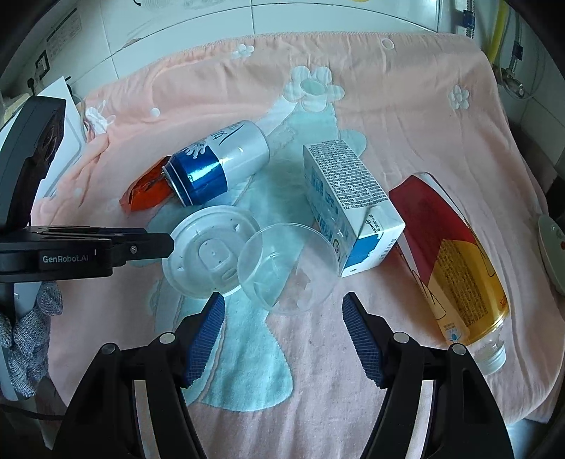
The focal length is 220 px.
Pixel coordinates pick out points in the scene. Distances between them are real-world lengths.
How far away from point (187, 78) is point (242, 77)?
10.5 centimetres

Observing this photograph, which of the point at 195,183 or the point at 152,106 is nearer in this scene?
the point at 195,183

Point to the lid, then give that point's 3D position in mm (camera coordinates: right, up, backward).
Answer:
(208, 250), at (-70, -10, -200)

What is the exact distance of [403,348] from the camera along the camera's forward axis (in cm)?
6.6

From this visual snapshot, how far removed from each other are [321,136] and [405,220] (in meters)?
0.217

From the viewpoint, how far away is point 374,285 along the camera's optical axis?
17.3 cm

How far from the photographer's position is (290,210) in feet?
0.726

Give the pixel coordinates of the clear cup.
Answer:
(286,263)

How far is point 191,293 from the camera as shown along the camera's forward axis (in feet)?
0.580

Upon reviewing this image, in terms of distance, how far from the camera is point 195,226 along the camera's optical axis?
20.9cm

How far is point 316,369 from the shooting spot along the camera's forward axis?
139 mm

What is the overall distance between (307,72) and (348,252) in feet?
0.994

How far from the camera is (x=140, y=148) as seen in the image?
32.5cm

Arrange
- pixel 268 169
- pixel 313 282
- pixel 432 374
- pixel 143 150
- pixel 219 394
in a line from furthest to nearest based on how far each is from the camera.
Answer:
pixel 143 150 → pixel 268 169 → pixel 313 282 → pixel 219 394 → pixel 432 374

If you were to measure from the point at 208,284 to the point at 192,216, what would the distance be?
71 mm

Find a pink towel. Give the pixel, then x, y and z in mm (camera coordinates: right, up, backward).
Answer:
(405, 105), at (205, 222, -265)

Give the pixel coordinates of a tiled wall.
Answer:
[211,21]

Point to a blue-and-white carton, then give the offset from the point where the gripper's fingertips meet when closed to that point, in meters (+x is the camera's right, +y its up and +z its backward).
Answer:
(349, 201), offset (0.045, 0.063, -0.014)

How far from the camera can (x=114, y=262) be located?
0.101 m

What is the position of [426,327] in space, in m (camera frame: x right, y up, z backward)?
(0.124, -0.075, -0.146)

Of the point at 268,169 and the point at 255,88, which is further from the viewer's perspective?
the point at 255,88

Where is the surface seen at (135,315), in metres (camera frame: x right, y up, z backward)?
(-0.138, -0.071, -0.163)
